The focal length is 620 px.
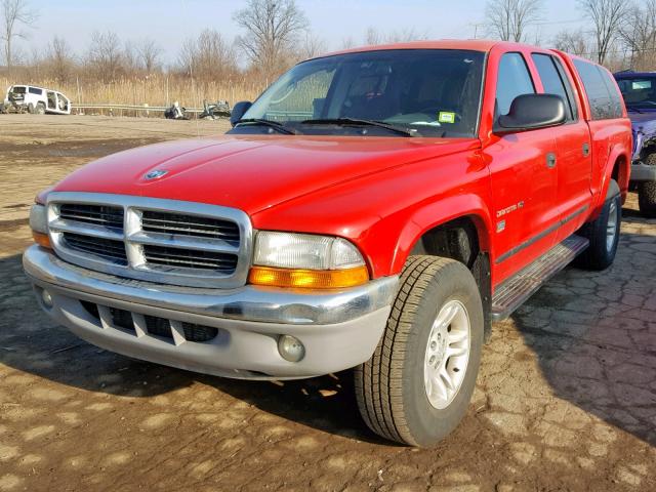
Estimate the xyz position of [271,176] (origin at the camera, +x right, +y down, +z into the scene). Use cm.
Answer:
(-23, -28, 248)

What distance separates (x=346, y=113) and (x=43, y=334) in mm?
2412

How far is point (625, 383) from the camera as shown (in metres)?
3.32

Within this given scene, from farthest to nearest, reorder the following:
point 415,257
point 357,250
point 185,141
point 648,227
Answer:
point 648,227, point 185,141, point 415,257, point 357,250

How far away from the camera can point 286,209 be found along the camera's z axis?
228 cm

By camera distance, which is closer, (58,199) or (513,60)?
(58,199)

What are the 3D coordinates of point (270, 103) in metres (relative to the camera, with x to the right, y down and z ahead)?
(-0.38, -0.95, 4.11)

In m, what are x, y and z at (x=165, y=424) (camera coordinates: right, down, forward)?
(-0.78, 0.86, 2.97)

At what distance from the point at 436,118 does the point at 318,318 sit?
5.29ft

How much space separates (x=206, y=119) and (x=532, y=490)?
109 ft

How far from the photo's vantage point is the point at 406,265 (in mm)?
2604

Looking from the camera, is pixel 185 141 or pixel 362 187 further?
pixel 185 141

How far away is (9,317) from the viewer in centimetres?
427

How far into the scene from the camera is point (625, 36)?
47.8 m

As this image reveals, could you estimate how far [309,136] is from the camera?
334 centimetres

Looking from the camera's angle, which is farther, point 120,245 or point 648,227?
point 648,227

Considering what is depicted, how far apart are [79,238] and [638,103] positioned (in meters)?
8.34

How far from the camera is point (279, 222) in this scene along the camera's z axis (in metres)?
2.25

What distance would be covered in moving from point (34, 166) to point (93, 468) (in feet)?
36.9

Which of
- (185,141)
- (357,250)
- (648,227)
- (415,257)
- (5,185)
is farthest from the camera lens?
(5,185)

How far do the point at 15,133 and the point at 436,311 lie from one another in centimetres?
2198

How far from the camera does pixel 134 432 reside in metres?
2.90

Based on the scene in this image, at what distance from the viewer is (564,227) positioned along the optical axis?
426cm
